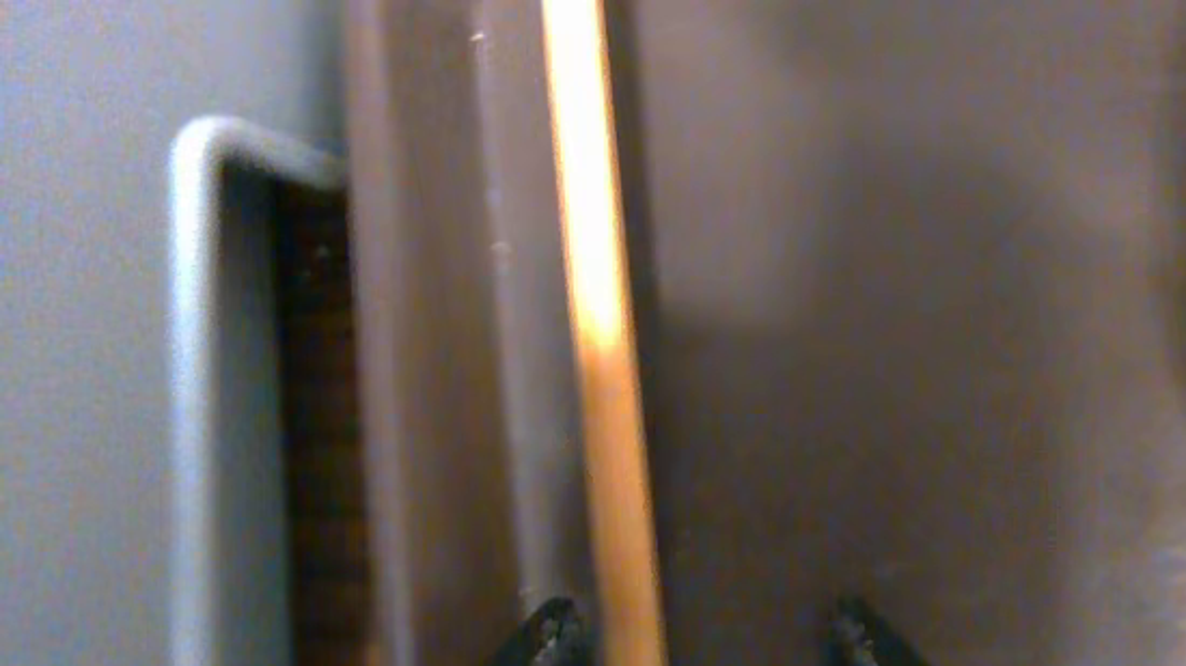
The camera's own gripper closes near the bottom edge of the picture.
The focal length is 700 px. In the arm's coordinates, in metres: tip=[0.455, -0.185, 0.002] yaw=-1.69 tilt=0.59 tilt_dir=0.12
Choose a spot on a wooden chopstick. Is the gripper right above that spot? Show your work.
Wooden chopstick: at (607, 389)
Where the gripper would land: (689, 636)
Gap right in the picture ~ -0.011 m
Gap up in the picture ~ 0.034 m
Picture right, in the arm's axes = (cos(yaw), sin(yaw)) = (cos(-1.69), sin(-1.69)) = (-0.119, -0.993)
Picture up, in the arm's axes = (-sin(yaw), cos(yaw)) = (0.993, -0.119)
Move = gap right * picture right + gap up * picture up = -0.011 * (-0.119, -0.993) + 0.034 * (0.993, -0.119) = (0.035, 0.007) m
Goal = tip + move = (0.455, -0.185) + (0.035, 0.007) = (0.490, -0.178) m
Distance to move = sqrt(0.035**2 + 0.007**2) = 0.036 m
Lined up (within 0.02 m)? 0.036 >= 0.02, so no
